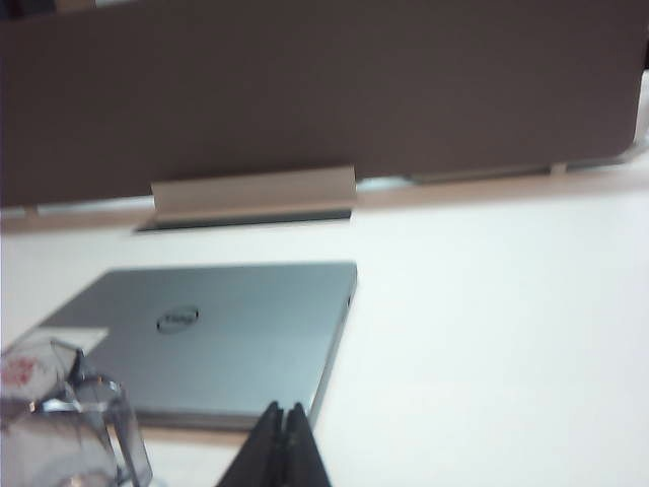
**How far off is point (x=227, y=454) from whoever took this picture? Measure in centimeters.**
32.2 centimeters.

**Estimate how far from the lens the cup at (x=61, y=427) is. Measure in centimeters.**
24.0 centimeters.

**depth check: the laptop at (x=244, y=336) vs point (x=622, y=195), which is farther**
Point (x=622, y=195).

